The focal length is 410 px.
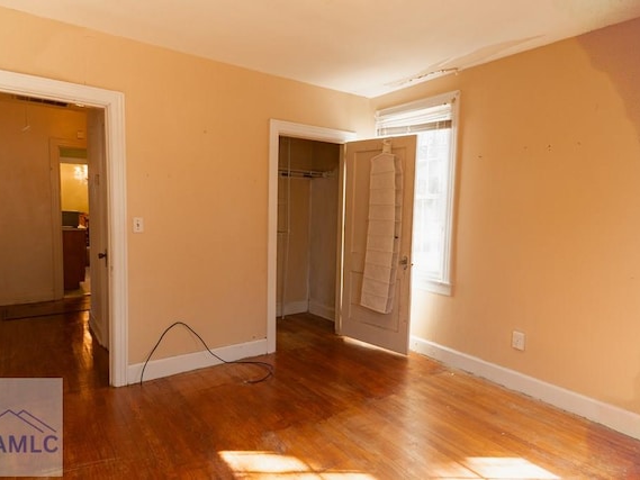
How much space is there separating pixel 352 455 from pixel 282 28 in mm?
2664

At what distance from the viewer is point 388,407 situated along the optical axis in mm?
2832

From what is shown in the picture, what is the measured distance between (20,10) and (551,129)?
3543 mm

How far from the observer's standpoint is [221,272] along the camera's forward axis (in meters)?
3.51

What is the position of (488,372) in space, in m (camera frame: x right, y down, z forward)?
(1.36, 1.07, 3.30)

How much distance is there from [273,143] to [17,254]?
163 inches

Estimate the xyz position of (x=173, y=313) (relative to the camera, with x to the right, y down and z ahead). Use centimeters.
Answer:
(-117, 59, 330)

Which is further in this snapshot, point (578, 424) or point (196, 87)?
point (196, 87)

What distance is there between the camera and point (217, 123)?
338cm

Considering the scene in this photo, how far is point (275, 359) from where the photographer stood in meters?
3.70

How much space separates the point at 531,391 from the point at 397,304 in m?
1.24

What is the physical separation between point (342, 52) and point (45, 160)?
15.1ft

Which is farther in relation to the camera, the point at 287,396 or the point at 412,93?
the point at 412,93

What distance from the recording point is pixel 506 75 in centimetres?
314

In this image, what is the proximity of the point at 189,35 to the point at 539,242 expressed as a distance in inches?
114

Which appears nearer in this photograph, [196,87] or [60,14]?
[60,14]

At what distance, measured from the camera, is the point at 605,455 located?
2.32m

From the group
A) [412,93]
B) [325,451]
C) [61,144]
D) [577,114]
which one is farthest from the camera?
[61,144]

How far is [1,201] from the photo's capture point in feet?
17.4

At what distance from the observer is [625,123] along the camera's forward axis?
2.53 meters

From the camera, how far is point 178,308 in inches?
131

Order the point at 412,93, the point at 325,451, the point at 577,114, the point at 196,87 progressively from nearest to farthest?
the point at 325,451
the point at 577,114
the point at 196,87
the point at 412,93

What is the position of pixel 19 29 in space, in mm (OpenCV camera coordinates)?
(-1859, -1302, 2547)
